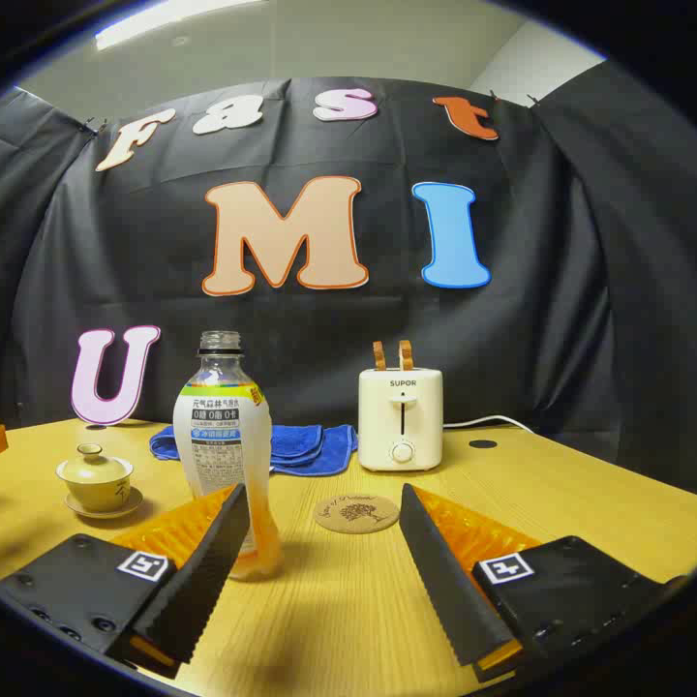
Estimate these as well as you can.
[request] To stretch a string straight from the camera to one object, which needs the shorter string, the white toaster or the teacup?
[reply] The teacup.
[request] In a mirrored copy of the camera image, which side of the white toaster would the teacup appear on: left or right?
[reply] Right.
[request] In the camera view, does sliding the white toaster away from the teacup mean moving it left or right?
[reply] Right.
